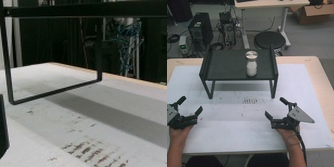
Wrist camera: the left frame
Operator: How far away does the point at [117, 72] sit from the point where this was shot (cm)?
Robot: About 233.4 centimeters from the camera.
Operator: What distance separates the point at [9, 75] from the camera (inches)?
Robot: Approximately 14.7 inches.
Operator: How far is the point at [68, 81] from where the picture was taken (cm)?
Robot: It's about 51.4 centimeters away.
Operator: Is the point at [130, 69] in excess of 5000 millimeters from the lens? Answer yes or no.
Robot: No.
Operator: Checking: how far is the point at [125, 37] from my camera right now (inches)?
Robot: Roughly 94.6 inches.
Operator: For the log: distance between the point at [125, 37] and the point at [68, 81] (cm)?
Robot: Looks like 200.1 centimeters.
